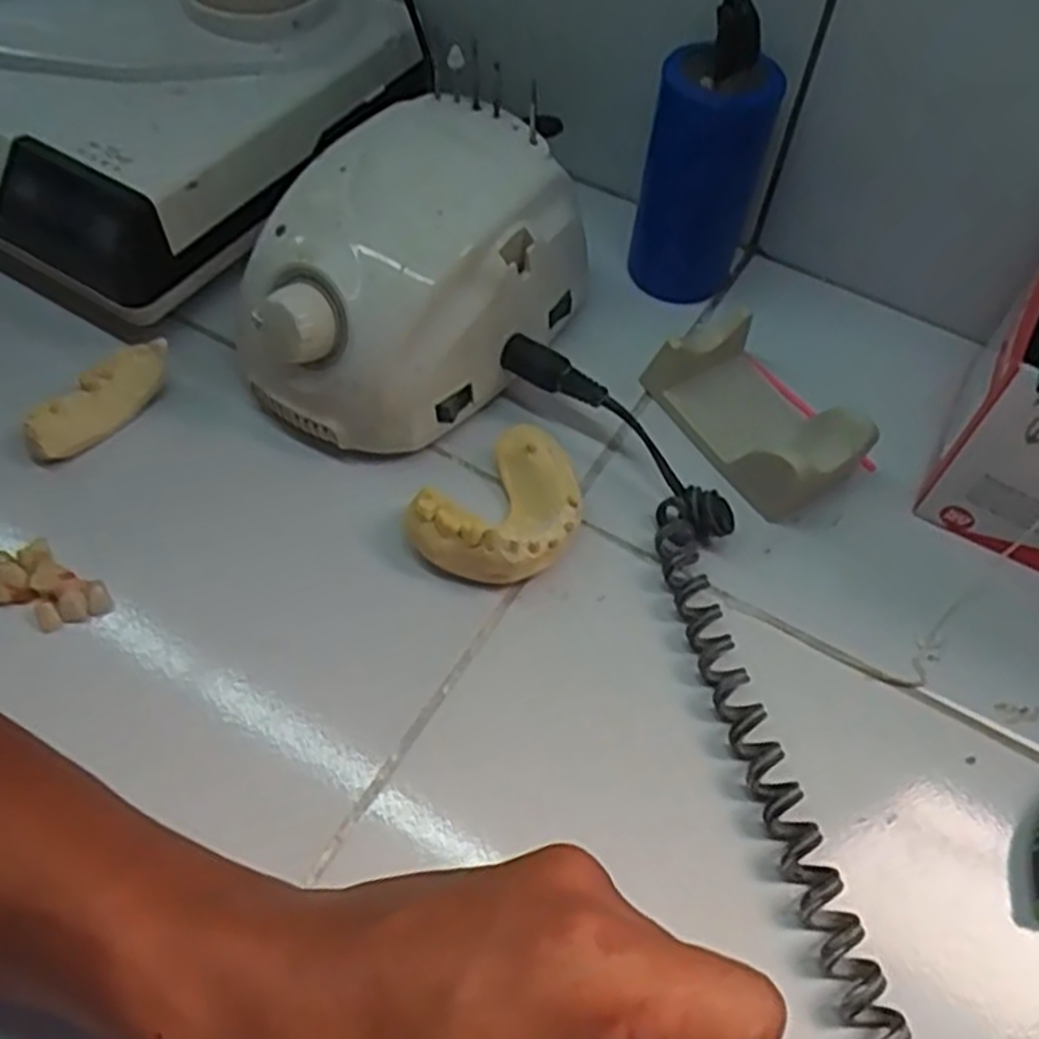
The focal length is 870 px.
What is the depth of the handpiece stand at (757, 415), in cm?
36.1
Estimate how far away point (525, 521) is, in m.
0.32
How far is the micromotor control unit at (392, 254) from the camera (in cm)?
35.7
